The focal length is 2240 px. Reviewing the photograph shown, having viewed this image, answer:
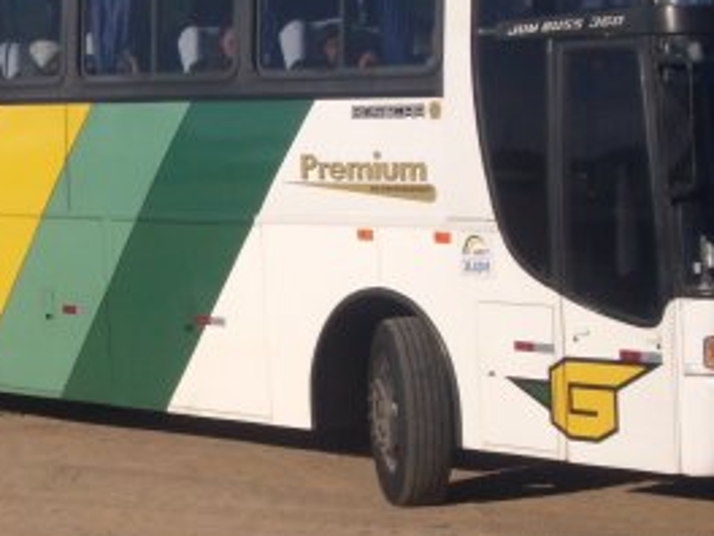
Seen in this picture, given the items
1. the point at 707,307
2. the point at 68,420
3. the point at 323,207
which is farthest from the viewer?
the point at 68,420

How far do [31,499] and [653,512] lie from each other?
3609 millimetres

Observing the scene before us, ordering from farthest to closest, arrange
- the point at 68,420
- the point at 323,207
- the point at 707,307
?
the point at 68,420
the point at 323,207
the point at 707,307

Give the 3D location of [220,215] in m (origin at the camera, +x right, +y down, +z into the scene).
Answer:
(-0.79, -0.31, 12.96)

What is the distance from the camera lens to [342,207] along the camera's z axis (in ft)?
39.9

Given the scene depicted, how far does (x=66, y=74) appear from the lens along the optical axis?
13.9 metres

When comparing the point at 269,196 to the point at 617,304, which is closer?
the point at 617,304

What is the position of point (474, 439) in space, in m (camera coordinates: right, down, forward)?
(0.60, 0.87, 11.46)

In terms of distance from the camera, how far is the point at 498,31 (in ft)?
36.7

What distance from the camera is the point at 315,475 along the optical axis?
43.2 ft

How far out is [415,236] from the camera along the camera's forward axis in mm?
11714

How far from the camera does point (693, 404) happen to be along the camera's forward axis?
1035cm

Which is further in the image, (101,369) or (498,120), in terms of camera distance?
(101,369)

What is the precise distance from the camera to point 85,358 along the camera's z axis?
46.0 ft

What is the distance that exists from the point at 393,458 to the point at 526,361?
1.16 metres

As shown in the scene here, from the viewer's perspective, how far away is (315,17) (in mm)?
12339

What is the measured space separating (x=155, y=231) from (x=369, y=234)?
1903mm

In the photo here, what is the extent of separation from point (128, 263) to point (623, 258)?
157 inches

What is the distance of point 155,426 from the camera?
1537 centimetres

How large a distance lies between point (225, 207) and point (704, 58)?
355 cm

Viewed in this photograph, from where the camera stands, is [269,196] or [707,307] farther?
[269,196]

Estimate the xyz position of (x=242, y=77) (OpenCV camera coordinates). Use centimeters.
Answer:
(-66, -109, 1276)

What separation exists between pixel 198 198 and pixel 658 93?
141 inches
